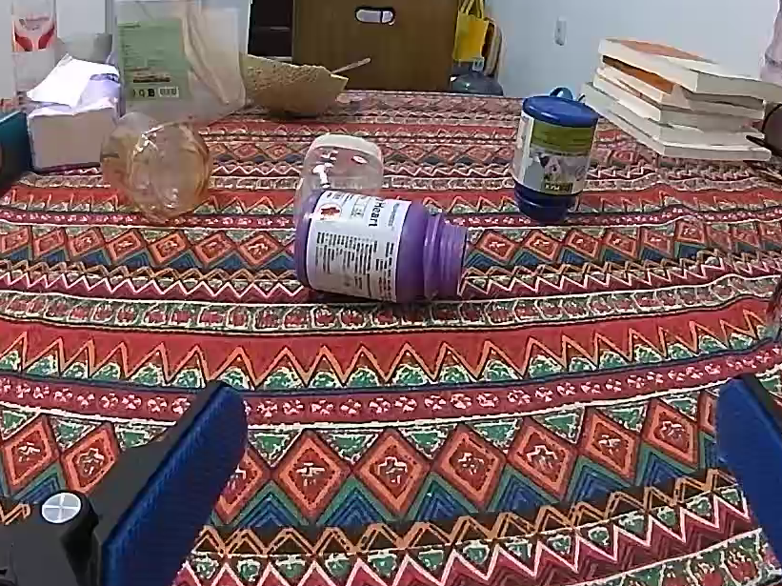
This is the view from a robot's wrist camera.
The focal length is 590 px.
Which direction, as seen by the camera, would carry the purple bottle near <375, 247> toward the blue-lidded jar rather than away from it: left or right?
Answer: Right.
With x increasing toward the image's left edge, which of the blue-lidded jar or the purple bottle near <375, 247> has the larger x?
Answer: The purple bottle.
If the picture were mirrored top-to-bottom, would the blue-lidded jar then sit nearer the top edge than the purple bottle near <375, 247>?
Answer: No.
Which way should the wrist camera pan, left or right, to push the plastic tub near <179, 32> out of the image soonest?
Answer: Right.
